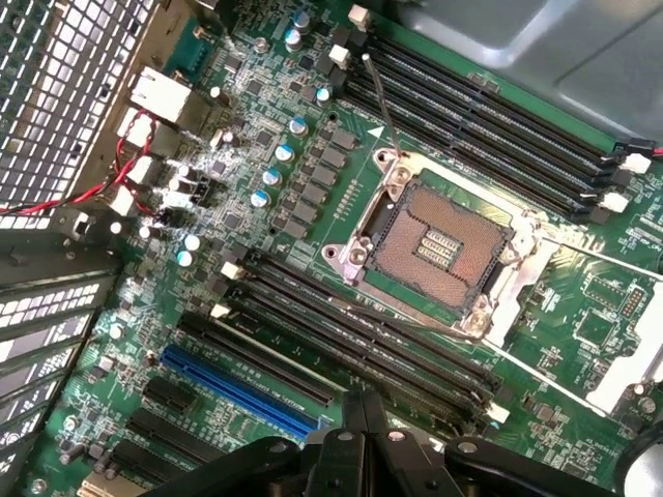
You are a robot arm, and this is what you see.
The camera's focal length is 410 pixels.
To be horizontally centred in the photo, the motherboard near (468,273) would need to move left.
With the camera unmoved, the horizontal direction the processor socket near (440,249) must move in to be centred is left.
